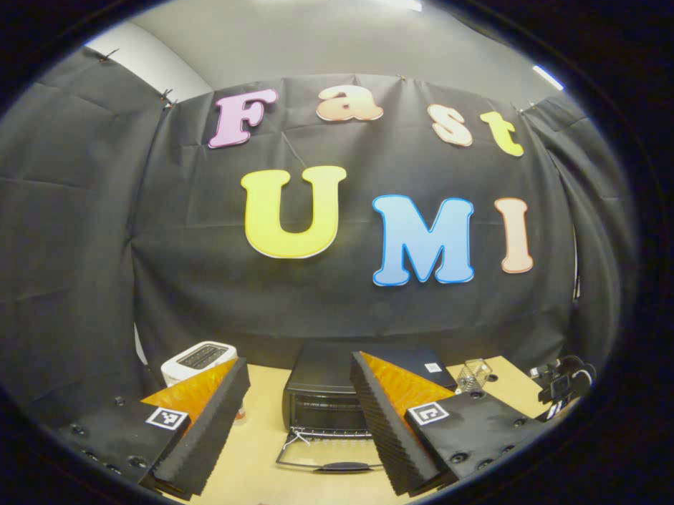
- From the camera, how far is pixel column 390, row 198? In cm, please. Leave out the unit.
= 71.4
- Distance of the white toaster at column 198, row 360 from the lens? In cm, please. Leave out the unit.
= 45.0
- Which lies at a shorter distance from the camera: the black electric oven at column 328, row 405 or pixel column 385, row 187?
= black electric oven at column 328, row 405
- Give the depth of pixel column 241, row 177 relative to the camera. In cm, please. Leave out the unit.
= 73.4
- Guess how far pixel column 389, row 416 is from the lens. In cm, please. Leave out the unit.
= 7.3
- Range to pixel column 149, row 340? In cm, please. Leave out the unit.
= 69.1
